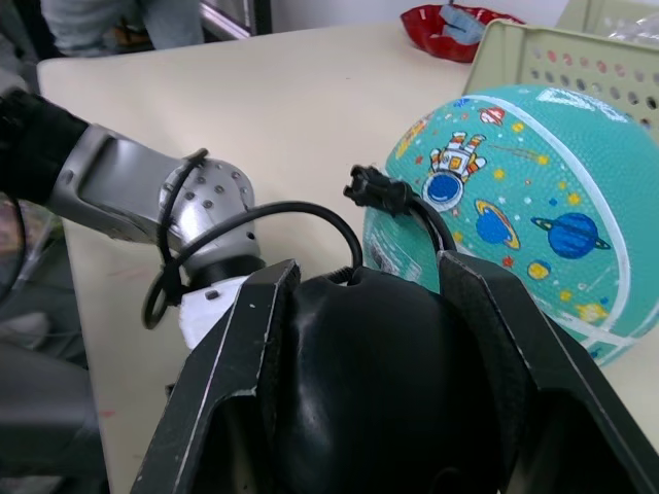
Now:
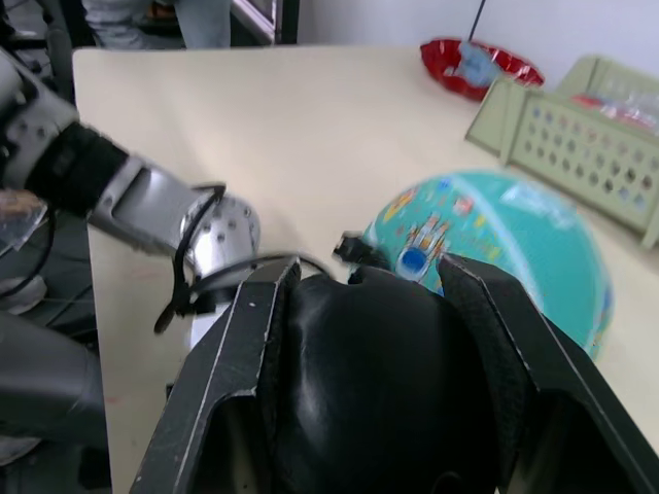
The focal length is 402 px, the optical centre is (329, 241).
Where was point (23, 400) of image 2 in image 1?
[18, 434]
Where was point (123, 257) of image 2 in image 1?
[107, 256]
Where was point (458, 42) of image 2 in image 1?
[439, 7]
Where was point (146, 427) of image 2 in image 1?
[150, 438]
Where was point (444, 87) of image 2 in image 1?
[431, 54]
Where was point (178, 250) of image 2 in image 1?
[159, 224]
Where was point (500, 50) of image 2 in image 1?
[484, 9]
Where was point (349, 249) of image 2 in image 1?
[363, 184]
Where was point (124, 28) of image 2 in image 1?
[96, 50]
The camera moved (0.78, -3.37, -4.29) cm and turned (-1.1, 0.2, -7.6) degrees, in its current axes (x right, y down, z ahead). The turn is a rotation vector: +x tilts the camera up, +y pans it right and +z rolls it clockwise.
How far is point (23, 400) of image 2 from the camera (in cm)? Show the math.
Same point in image 1: (18, 434)
Lens distortion: too large to triangulate
Estimated depth ≈ 41.3 cm
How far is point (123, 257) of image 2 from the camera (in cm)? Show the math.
Same point in image 1: (107, 256)
Lens distortion: small
With the camera's turn undone = (107, 256) rotated by (1.1, -0.2, 7.6) degrees = (106, 219)
Disparity in y = 219 - 257 = -38 px
Pixels from centre = 219 - 241 = -22 px
Depth = (focal length · move down - pixels from centre · move ahead) / disparity = (402 · (-3.37) - (-22) · (-4.29)) / (-38) = (-1354.74 - 94.38) / (-38) = -1449.12 / (-38) = 38.1 cm
